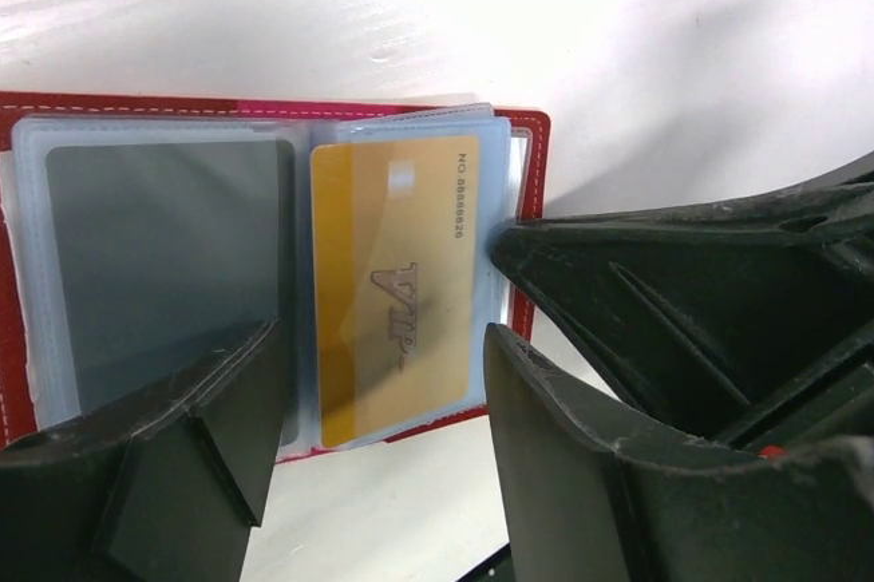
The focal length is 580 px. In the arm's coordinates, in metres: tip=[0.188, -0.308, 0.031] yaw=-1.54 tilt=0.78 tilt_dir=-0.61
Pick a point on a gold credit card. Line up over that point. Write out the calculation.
Gold credit card: at (391, 187)
Where the gripper would land: (360, 315)
Gap right in the picture ≈ 0.010 m
Gap up in the picture ≈ 0.034 m
Picture right, in the arm's axes = (cos(yaw), sin(yaw)) = (cos(-1.54), sin(-1.54)) = (0.031, -1.000)
Picture up, in the arm's axes = (-sin(yaw), cos(yaw)) = (1.000, 0.031)
Move = gap right × picture right + gap up × picture up = 0.010 × (0.031, -1.000) + 0.034 × (1.000, 0.031) = (0.034, -0.009) m
New position = tip + move = (0.188, -0.308) + (0.034, -0.009) = (0.222, -0.317) m
Distance to move = √(0.034² + (-0.009)²) = 0.035 m
Lined up before the move (within 0.02 m)? 0.035 ≥ 0.02, so no
